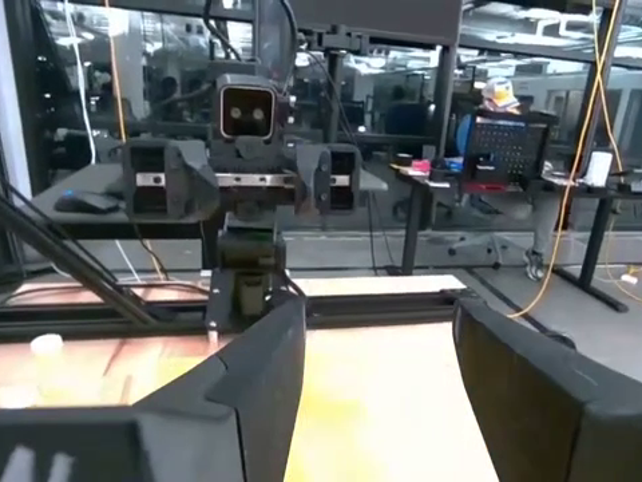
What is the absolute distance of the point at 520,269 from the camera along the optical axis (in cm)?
333.2

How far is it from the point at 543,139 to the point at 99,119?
3.056 m

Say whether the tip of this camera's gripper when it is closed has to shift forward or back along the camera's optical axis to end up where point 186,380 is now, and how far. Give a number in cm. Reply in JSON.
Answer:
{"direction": "back", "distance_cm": 4.2}

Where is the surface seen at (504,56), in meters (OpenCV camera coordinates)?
(1.615, -1.613, 3.693)

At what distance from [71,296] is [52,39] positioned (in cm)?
319.9

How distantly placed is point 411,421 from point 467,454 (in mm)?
65

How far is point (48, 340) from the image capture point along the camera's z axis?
1.523ft

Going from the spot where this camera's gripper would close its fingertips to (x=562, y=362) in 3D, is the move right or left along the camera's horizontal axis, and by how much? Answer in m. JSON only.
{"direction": "right", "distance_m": 0.023}

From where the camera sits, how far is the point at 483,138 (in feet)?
7.262

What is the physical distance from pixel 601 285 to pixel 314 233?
223.8 cm

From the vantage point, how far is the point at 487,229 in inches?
146.51

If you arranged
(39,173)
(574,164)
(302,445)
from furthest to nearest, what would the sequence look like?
1. (39,173)
2. (574,164)
3. (302,445)

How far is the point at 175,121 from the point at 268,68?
10.837 ft

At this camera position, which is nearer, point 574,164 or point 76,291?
point 76,291

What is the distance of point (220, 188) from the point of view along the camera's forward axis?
0.346 metres

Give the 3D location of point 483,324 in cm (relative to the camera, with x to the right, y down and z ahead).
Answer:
(3.3, 1.7, 8.5)

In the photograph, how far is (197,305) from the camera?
635 mm

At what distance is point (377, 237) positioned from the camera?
3630 millimetres

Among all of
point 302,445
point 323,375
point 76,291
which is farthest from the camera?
point 76,291

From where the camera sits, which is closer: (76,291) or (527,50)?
(76,291)

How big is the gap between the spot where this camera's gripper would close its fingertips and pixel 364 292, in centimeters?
63.6

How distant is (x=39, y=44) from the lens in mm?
3075

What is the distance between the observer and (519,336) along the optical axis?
79 mm

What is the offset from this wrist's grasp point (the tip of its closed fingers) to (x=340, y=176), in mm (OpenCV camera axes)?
(0, -72, 254)

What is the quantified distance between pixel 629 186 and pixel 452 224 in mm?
1373

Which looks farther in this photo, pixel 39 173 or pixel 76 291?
pixel 39 173

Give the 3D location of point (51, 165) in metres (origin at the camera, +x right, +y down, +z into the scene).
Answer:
(-1.973, -0.555, 3.276)
